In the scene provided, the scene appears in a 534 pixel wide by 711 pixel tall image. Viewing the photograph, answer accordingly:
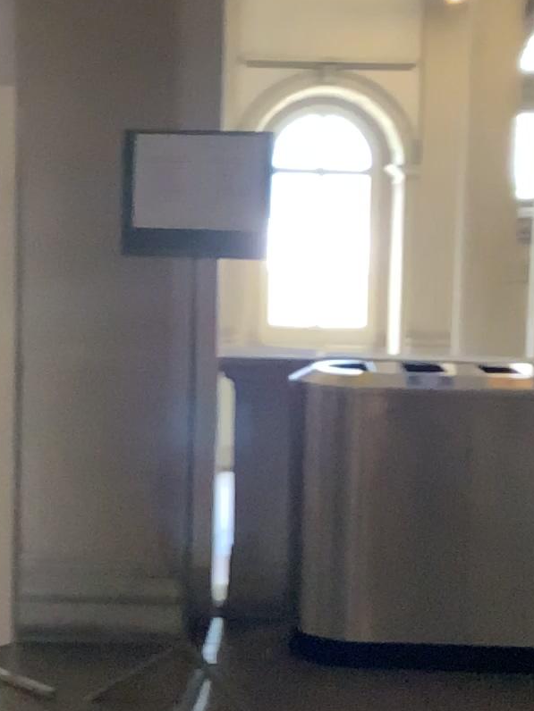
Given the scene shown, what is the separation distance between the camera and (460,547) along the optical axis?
4.91 metres

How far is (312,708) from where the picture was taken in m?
4.49

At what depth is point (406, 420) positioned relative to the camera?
16.0 feet

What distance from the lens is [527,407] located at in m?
4.88

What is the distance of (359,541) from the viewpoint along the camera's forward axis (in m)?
4.88

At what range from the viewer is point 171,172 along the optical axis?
451cm
